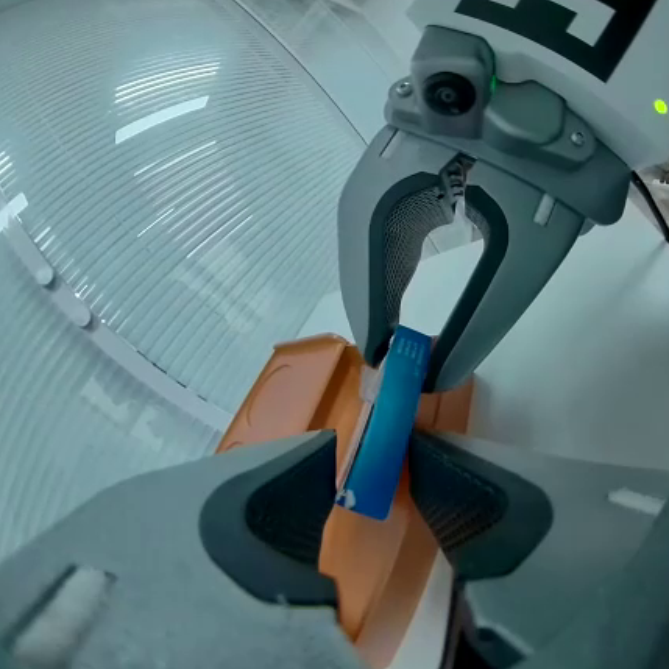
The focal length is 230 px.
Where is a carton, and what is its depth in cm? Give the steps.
Location: (379, 431)
Opposite edges: (369, 416), (412, 431)
Span in the image = sqrt((412 - 369)^2 + (431 - 416)^2) = 46 px
Actual span ≈ 1.5 cm
Distance from the camera = focal length * actual span / span in the image = 230 * 1.5 / 46 = 7.5 cm
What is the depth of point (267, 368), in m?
0.281
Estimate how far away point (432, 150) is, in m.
0.108
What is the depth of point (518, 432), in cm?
14.6
